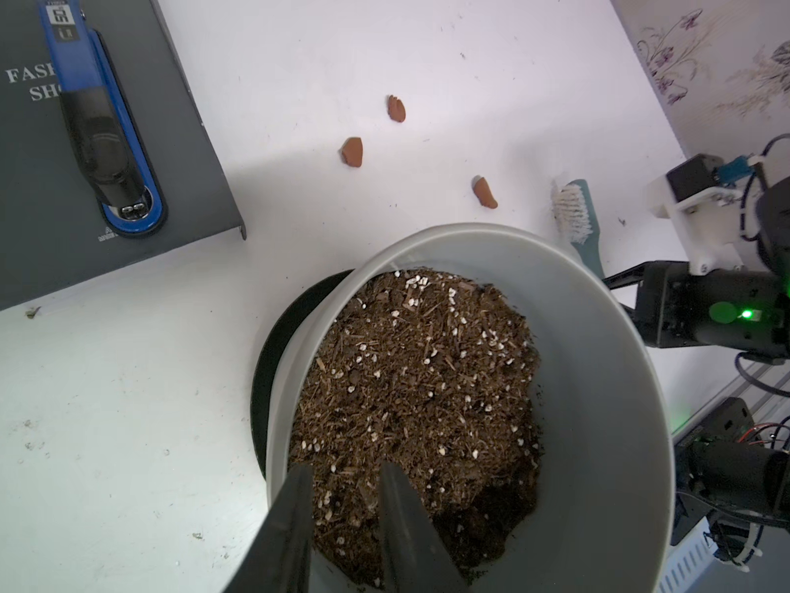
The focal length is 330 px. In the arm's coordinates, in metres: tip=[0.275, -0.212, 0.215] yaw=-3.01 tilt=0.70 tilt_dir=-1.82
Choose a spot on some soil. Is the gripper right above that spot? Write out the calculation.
Soil: pixel (414, 392)
Going straight down, the gripper lands at: (279, 397)
Error right in the picture ≈ 0.068 m
Error up in the picture ≈ 0.012 m
Picture right, in the arm's axes = (cos(yaw), sin(yaw)) = (cos(-3.01), sin(-3.01)) = (-0.991, -0.131)
Picture up, in the arm's axes = (-sin(yaw), cos(yaw)) = (0.131, -0.991)
Move = error right * picture right + error up * picture up = 0.068 * (-0.991, -0.131) + 0.012 * (0.131, -0.991) = (-0.066, -0.021) m
New position = tip + move = (0.275, -0.212) + (-0.066, -0.021) = (0.209, -0.233) m
Length of the move = sqrt((-0.066)^2 + (-0.021)^2) = 0.069 m
Lined up (within 0.02 m)? 0.069 >= 0.02, so no
